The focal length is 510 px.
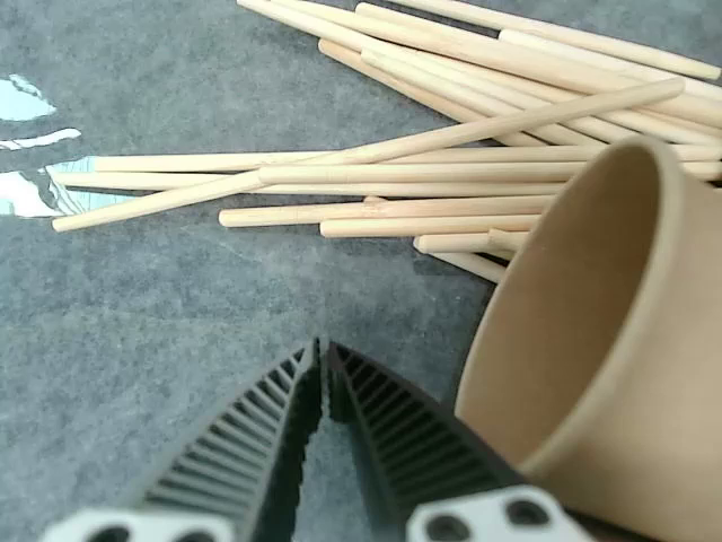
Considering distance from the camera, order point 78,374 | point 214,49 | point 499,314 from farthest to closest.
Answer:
point 214,49 > point 78,374 > point 499,314

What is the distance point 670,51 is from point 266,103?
13.8 cm

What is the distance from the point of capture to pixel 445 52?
0.17 meters

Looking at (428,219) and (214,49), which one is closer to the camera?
(428,219)

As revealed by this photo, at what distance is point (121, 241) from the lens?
166 millimetres

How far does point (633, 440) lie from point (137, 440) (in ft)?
0.43

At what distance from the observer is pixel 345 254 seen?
0.16 m

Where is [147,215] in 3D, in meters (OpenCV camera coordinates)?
(-0.070, -0.019, 0.168)

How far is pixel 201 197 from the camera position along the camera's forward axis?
0.17 m

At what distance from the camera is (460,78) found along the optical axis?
0.17 metres

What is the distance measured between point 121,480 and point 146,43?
0.485ft

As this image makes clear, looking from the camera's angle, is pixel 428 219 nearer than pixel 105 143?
Yes

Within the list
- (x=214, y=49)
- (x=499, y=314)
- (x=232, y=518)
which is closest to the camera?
(x=232, y=518)

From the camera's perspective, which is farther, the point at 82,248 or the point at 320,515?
the point at 82,248

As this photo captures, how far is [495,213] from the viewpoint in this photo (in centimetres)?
15.2

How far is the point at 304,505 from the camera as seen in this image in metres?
0.14

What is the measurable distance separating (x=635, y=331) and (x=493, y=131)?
101 millimetres

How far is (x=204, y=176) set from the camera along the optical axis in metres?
0.17

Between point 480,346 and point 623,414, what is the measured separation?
0.193 feet

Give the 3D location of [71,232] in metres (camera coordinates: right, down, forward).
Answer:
(-0.095, -0.013, 0.168)

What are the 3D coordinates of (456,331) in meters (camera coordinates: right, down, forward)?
(0.029, 0.018, 0.152)

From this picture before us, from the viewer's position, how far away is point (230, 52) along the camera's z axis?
18.2cm
